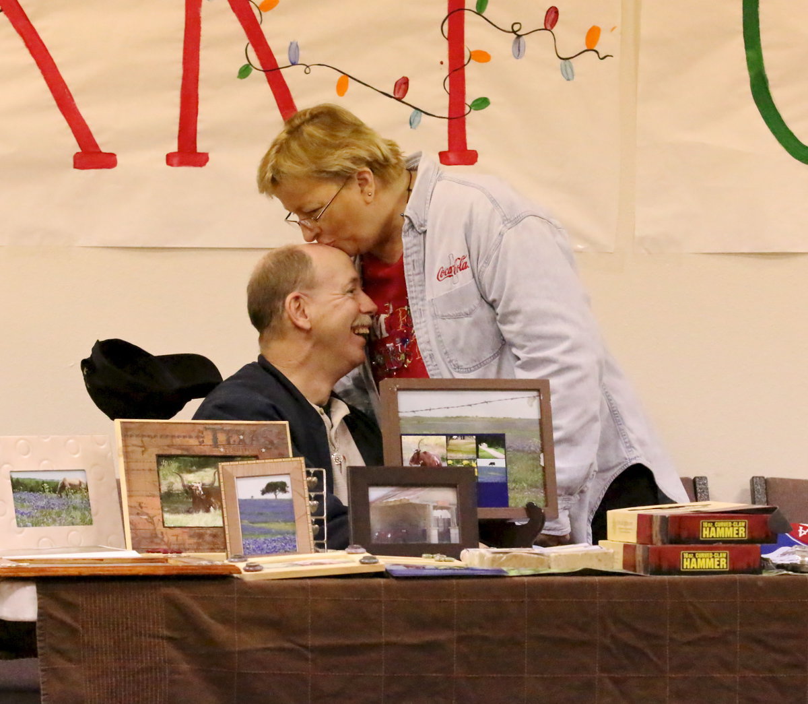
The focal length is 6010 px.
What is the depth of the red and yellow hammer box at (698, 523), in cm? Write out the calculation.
Endpoints: (606, 524), (788, 522)
Real size ≈ 29.7 cm
Size in pixels = √((788 - 606)² + (524 - 522)²) = 182 px
Distance = focal length × real size / size in pixels = 6010 × 29.7 / 182 = 980.8 cm
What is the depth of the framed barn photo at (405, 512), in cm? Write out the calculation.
Endpoints: (348, 512), (476, 512)
Real size ≈ 21.2 cm
Size in pixels = 476 - 348 = 128 px
Distance = focal length × real size / size in pixels = 6010 × 21.2 / 128 = 995.4 cm
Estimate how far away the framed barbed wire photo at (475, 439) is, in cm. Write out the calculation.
Endpoints: (383, 449), (554, 449)
Real size ≈ 28.8 cm
Size in pixels = 554 - 383 = 171 px
Distance = focal length × real size / size in pixels = 6010 × 28.8 / 171 = 1012.2 cm
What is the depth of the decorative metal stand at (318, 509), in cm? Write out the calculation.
Endpoints: (315, 468), (319, 551)
Real size ≈ 13.9 cm
Size in pixels = √((319 - 315)² + (551 - 468)²) = 83 px
Distance = focal length × real size / size in pixels = 6010 × 13.9 / 83 = 1006.5 cm
